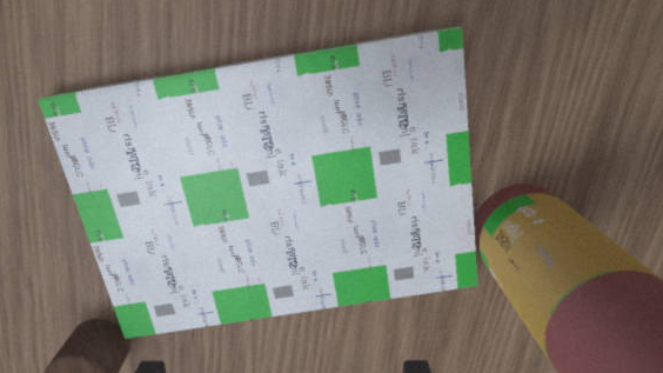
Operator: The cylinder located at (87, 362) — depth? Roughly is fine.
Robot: 0.26 metres.
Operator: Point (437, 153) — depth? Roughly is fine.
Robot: 0.25 metres.
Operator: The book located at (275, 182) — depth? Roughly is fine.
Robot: 0.26 metres.
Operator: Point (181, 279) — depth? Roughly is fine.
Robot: 0.27 metres.
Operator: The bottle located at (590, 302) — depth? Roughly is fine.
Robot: 0.18 metres.
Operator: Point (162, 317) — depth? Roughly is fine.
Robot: 0.28 metres.
